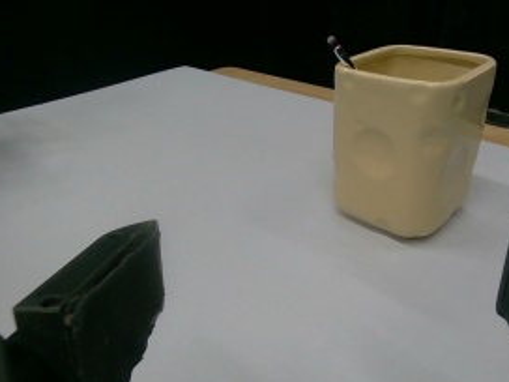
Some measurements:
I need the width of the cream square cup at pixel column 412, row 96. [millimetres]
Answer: 99 millimetres.
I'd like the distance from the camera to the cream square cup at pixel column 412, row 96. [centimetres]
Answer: 22.5 centimetres.
